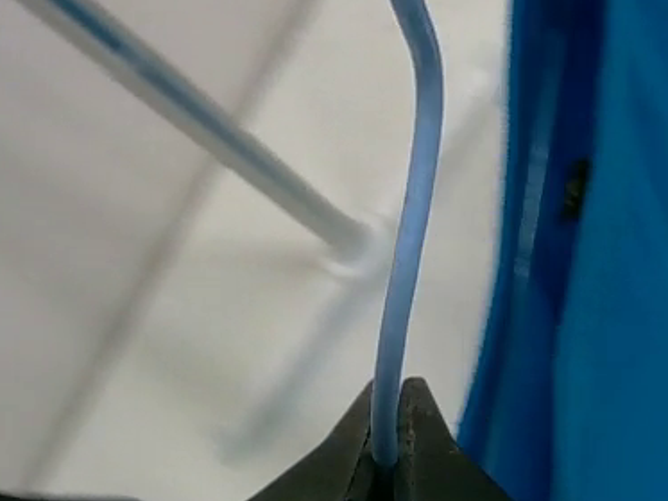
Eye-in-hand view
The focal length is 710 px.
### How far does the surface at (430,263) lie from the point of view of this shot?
I'd say 51.0 centimetres.

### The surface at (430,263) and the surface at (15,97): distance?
Straight line: 33.1 centimetres.

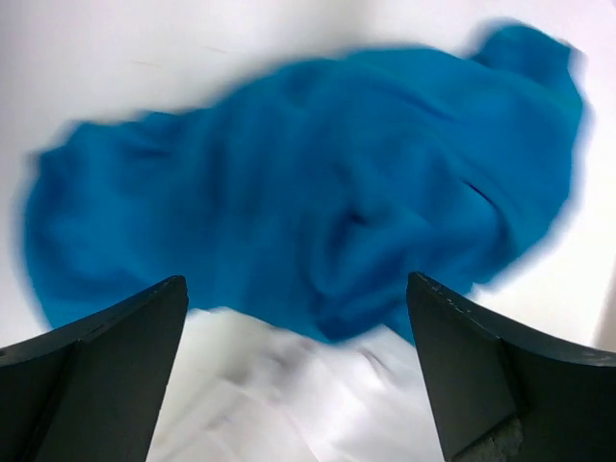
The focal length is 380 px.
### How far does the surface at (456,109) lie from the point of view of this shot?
I'd say 24.6 centimetres.

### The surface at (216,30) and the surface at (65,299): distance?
Straight line: 17.1 centimetres.

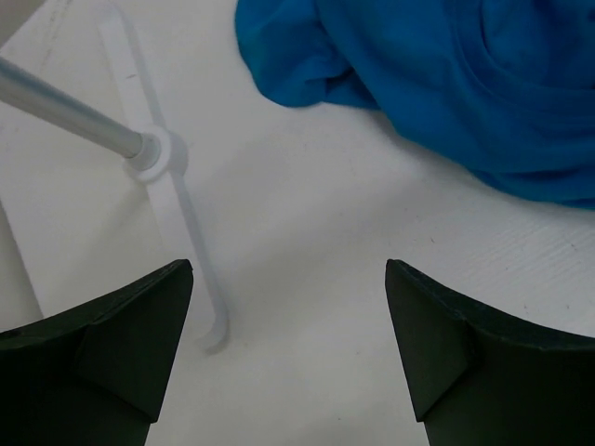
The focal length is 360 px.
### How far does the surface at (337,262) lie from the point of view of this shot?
I'd say 29.6 centimetres.

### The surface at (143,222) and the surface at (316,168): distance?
Straight line: 18.2 centimetres.

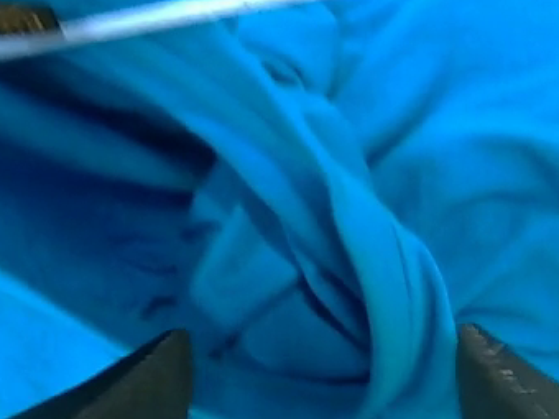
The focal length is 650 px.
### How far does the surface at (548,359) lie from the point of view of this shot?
I'd say 18.9 centimetres.

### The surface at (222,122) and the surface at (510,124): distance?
Straight line: 9.7 centimetres.

